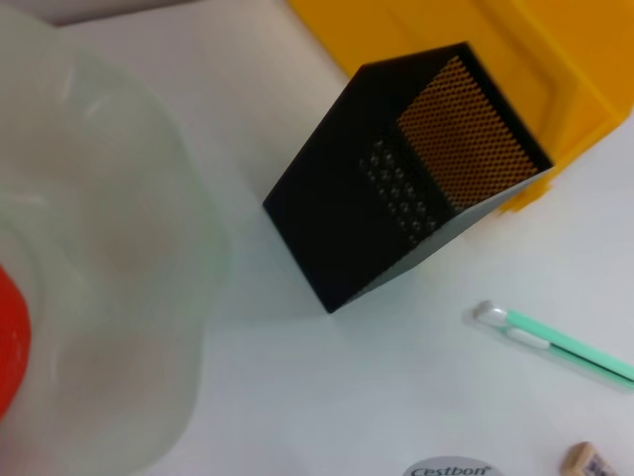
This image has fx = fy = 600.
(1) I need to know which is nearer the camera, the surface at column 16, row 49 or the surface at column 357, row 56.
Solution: The surface at column 16, row 49.
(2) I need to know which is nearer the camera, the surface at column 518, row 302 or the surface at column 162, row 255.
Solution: The surface at column 162, row 255.
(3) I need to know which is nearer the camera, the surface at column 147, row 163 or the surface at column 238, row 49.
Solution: The surface at column 147, row 163.
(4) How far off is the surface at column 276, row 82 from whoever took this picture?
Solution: 376 mm.
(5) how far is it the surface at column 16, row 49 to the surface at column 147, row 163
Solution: 69 mm.
